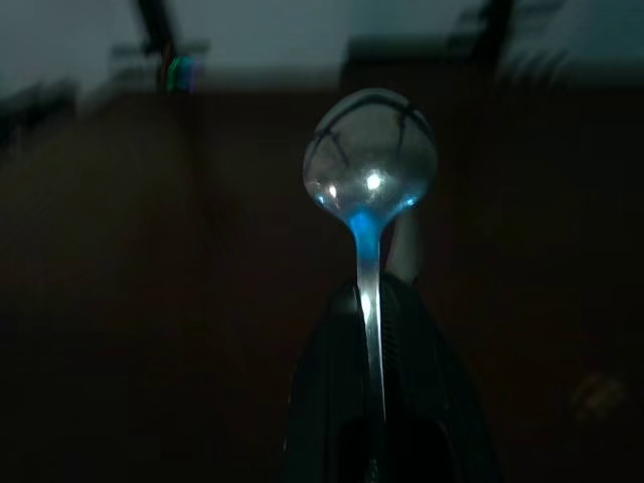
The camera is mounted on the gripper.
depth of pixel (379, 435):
6.9 cm.
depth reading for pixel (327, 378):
7.1 cm.
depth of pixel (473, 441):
6.2 cm.
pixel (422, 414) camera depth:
6.6 cm.
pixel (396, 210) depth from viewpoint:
11.0 cm.
